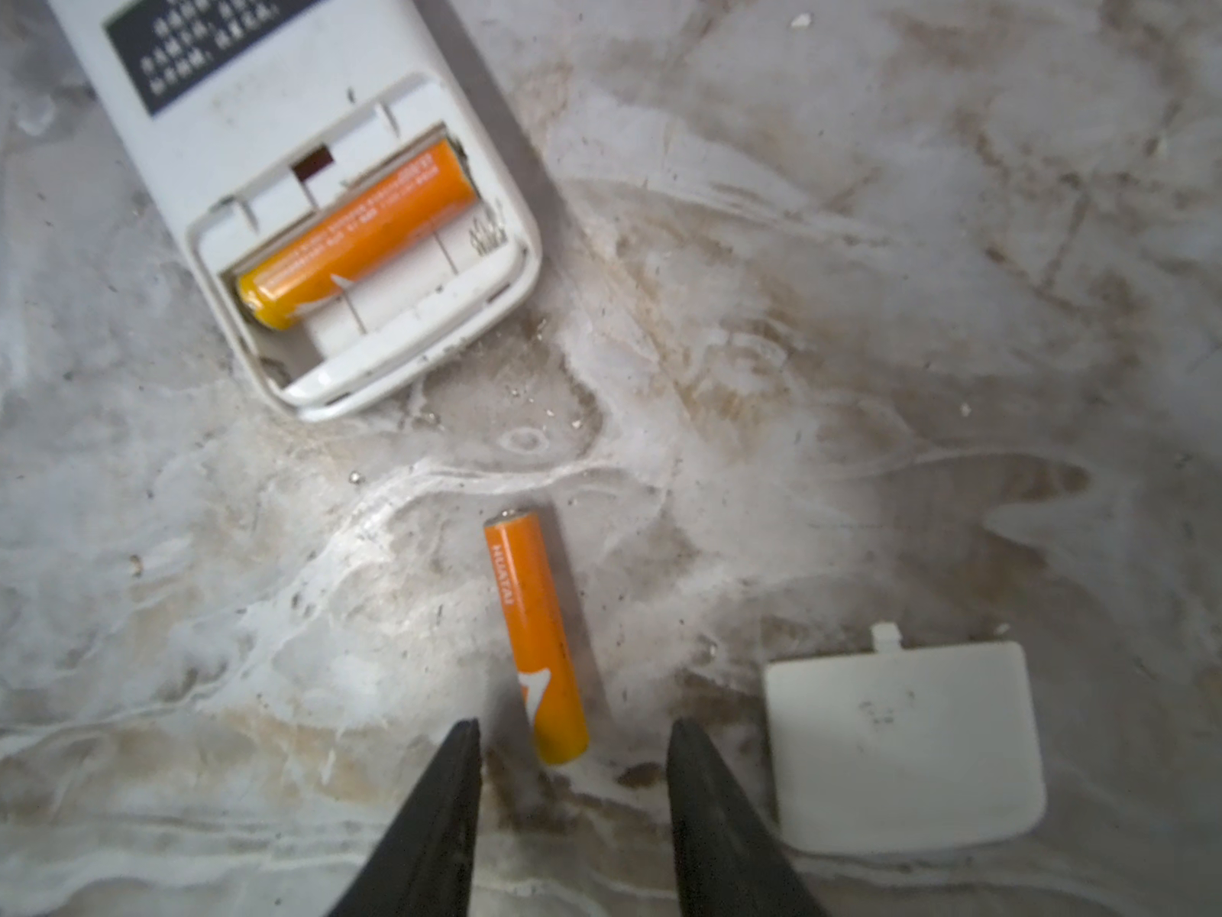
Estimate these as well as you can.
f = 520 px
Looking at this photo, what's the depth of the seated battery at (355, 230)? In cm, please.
I'd say 8.5 cm.
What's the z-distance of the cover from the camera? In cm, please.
Around 9.5 cm.
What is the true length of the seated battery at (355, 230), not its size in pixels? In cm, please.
Approximately 4.2 cm.
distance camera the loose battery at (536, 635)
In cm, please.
9.2 cm.
